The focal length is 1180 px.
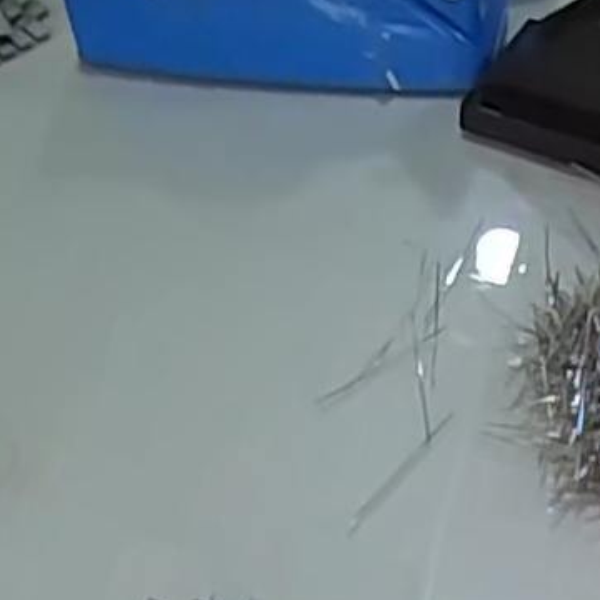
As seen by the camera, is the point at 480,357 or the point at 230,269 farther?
the point at 230,269

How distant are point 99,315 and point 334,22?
0.18m

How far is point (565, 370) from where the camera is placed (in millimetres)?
449

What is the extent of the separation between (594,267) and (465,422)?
0.322 ft

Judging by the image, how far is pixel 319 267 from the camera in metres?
0.51

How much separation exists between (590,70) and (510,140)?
0.161 ft

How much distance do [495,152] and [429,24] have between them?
0.224 feet

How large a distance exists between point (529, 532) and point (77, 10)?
13.72 inches

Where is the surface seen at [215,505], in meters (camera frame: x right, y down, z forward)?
(-0.032, 0.078, 0.447)

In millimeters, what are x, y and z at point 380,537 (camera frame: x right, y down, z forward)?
(29, 84, 413)

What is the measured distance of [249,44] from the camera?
0.58m

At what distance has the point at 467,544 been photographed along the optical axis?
1.328 feet

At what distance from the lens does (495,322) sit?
0.47 m

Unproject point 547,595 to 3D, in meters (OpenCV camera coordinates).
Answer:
(0.084, 0.101, 0.394)

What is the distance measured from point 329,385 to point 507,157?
15.1cm

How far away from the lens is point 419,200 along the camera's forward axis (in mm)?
521

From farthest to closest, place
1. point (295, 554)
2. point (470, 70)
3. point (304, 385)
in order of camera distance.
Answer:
point (470, 70) → point (304, 385) → point (295, 554)

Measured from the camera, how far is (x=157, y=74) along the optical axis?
0.60 metres

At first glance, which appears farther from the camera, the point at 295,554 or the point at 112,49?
the point at 112,49

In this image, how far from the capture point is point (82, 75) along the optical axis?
0.61 metres

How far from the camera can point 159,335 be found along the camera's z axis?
0.49 meters

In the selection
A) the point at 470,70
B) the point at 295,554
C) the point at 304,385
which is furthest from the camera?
the point at 470,70
